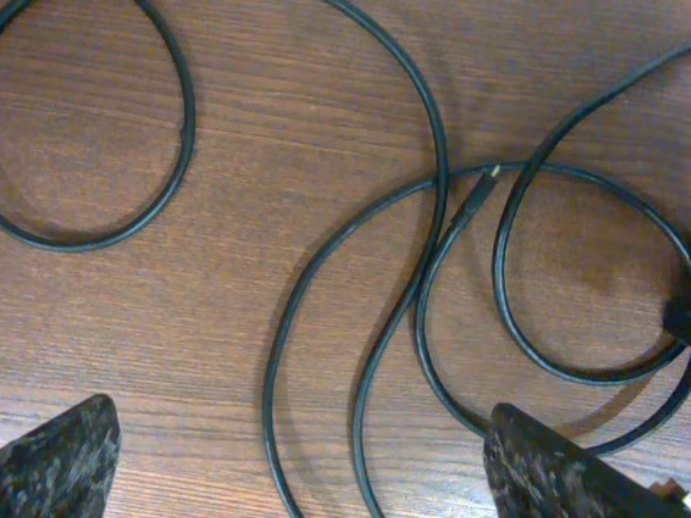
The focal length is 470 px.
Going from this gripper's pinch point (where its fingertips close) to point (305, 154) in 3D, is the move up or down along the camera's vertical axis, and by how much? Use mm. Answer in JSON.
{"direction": "up", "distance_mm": 88}

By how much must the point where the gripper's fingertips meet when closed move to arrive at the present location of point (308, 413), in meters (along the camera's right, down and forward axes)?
(-0.011, 0.045, 0.142)

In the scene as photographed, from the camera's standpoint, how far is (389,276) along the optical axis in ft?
0.795

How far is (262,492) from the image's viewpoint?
0.234 meters

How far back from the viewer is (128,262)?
0.233 meters

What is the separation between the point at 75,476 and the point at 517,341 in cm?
21.4

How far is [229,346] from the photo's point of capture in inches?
9.27

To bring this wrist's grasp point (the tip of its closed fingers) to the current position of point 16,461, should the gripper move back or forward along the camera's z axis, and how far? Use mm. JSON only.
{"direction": "back", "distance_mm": 34}

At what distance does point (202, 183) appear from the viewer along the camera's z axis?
0.237m

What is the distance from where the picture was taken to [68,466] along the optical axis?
71 millimetres

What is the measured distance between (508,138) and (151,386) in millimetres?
225

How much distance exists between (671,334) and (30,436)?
10.06 inches

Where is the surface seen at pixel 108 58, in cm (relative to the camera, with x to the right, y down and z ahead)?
(-12.5, -10.6, 23.7)

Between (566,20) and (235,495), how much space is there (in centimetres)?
30.2

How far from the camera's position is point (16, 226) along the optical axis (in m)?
0.230

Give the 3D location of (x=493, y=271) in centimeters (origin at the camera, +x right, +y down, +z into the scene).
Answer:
(7.5, 0.6, 24.4)

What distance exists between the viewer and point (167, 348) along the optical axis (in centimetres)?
23.3

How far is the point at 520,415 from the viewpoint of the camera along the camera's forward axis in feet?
0.291

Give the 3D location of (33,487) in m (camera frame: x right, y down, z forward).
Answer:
(-0.044, 0.032, 0.062)

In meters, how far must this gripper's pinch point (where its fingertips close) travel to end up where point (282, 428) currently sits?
0.152

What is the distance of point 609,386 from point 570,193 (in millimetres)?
101

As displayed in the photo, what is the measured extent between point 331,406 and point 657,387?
0.551 ft
